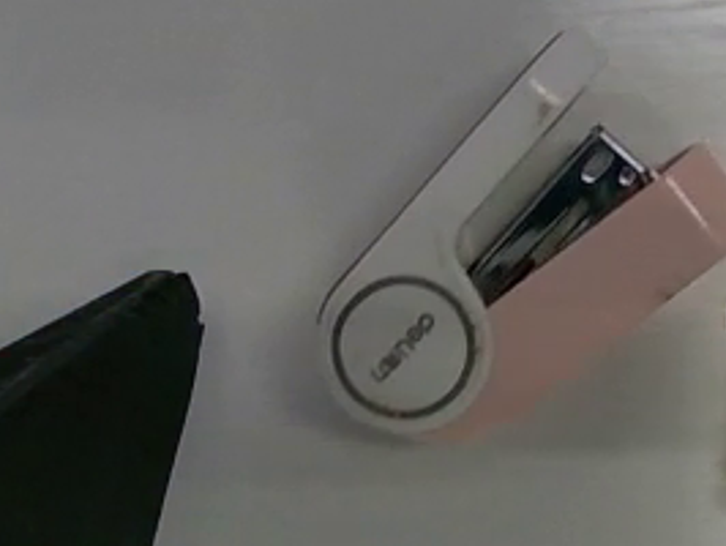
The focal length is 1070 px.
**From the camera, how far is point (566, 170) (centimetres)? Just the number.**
16.4

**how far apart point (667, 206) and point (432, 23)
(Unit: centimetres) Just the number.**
5.3

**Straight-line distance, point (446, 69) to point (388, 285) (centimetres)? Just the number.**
4.4

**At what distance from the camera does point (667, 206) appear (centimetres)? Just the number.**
15.9

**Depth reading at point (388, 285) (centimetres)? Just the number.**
16.0

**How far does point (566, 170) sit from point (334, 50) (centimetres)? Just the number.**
4.8

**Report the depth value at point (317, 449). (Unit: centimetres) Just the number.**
19.0

